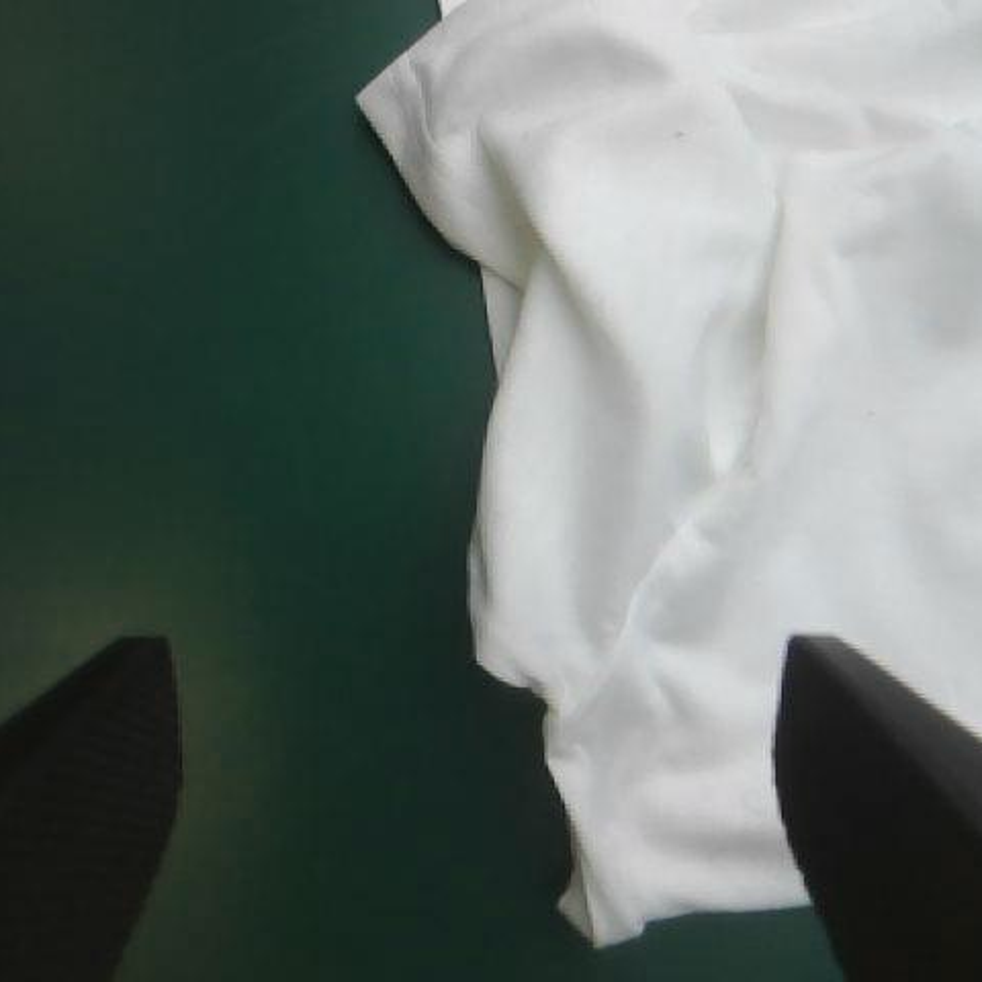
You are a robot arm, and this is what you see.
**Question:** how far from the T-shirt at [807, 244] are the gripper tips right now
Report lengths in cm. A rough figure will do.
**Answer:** Straight-line range from the fingertips to the T-shirt at [807, 244]: 20 cm.

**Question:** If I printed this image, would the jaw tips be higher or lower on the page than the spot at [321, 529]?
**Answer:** The jaw tips are lower in the image.

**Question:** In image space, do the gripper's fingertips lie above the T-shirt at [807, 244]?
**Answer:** No.

